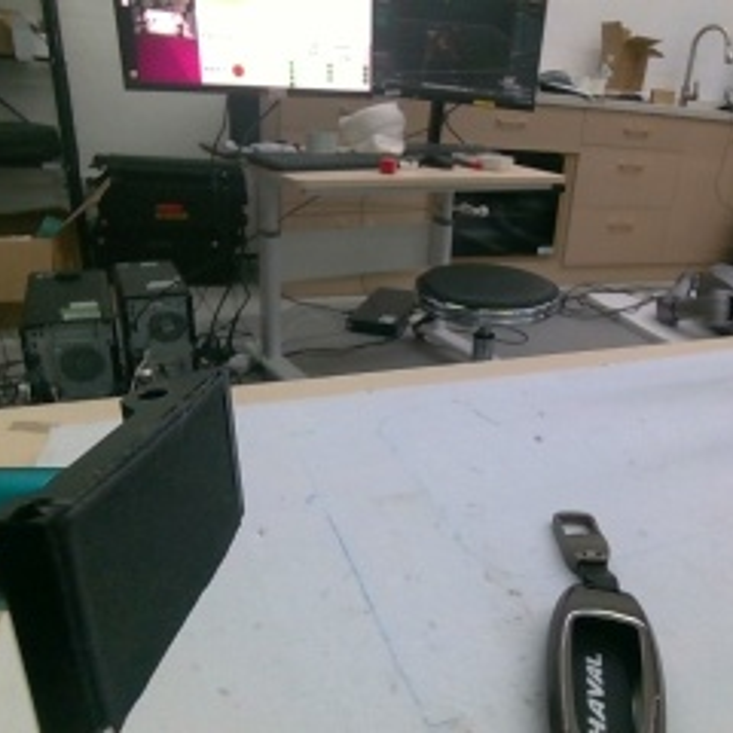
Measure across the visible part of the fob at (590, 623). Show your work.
True size ≈ 3.7 cm
Edges: (551, 623), (649, 623)
Size in pixels = 649 - 551 = 98 px
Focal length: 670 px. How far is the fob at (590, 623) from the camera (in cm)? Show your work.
Distance = focal length · true size / size in pixels = 670 · 3.7 / 98 = 25.3 cm
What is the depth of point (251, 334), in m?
2.18
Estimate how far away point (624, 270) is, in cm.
323.0
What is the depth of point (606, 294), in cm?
306.2
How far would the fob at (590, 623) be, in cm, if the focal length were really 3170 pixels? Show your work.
Distance = focal length · true size / size in pixels = 3170 · 3.7 / 98 = 119.7 cm
